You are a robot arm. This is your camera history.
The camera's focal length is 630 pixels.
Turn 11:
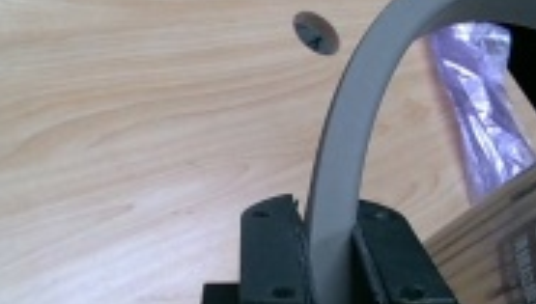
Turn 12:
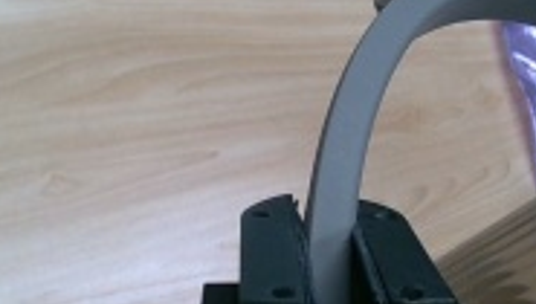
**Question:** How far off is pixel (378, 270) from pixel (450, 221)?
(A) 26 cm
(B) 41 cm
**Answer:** B

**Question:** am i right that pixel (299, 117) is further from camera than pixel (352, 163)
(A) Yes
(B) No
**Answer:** A

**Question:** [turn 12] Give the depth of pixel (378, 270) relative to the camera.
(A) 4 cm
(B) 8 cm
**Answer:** B

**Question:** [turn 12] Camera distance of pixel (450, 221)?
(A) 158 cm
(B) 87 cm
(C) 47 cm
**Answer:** C

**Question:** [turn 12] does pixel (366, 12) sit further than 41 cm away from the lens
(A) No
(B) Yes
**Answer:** B

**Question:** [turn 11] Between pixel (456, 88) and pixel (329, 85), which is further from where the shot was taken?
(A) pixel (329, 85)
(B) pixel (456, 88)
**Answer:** B

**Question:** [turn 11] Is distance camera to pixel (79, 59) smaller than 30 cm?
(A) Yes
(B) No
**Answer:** B

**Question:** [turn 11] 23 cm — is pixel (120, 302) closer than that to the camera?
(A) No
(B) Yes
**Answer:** A

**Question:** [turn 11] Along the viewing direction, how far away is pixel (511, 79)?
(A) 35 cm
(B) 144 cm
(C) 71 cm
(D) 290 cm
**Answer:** C

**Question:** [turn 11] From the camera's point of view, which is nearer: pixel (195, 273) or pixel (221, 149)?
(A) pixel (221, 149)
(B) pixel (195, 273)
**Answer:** B

